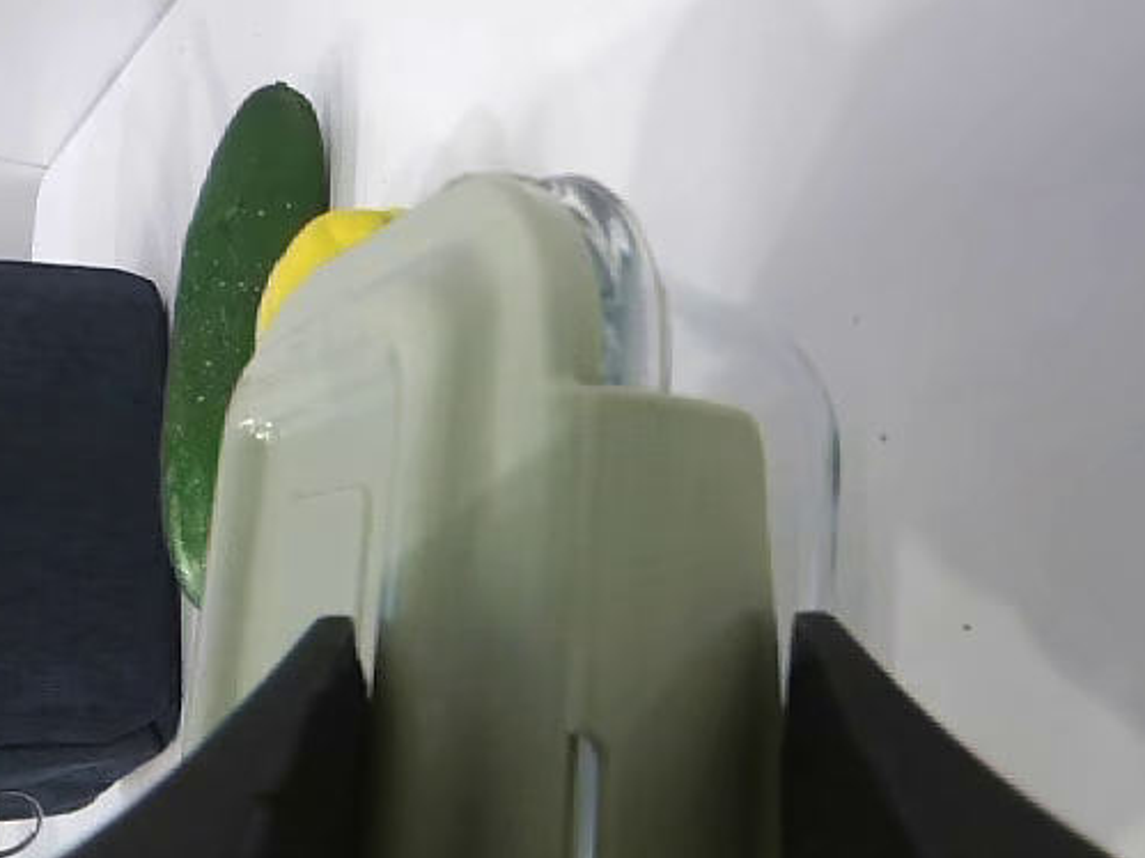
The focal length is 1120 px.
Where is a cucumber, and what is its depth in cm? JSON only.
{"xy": [265, 186], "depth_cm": 35.0}
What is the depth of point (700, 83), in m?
0.213
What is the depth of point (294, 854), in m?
0.089
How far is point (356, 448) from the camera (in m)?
0.128
